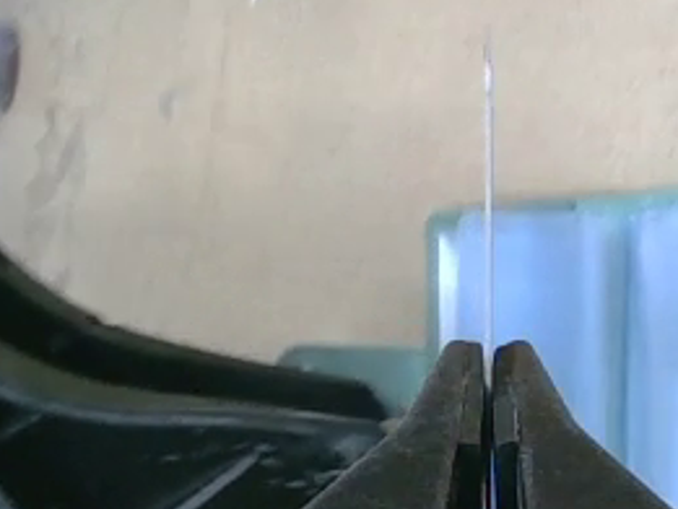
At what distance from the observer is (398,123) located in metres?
0.33

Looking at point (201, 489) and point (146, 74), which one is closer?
point (201, 489)

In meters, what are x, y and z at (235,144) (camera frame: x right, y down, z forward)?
(-0.040, -0.044, 0.418)

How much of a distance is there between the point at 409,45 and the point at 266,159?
0.09m

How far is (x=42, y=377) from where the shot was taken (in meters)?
0.24

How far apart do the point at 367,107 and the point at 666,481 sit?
169mm

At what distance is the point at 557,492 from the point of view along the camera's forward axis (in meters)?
0.09

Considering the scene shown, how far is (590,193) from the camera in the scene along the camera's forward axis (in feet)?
0.83

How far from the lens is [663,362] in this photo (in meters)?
0.22

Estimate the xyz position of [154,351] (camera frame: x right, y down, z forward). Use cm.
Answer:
(-4.8, 2.6, 28.3)

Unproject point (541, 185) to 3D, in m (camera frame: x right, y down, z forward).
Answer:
(0.055, -0.019, 0.270)

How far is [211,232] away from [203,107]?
54mm

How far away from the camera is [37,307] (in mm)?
279

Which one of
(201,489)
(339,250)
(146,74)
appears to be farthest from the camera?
(146,74)

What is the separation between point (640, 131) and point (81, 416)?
0.14m

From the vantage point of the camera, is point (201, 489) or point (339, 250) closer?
point (201, 489)

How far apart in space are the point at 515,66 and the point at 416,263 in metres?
0.07

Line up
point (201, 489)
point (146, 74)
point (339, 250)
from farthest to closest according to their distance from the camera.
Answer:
point (146, 74), point (339, 250), point (201, 489)

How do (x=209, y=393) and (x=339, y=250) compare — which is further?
(x=339, y=250)

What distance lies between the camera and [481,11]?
29.4 cm

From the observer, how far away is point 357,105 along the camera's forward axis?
346 millimetres

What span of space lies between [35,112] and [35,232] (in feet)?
0.23

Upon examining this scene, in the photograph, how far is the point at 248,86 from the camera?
41.1cm
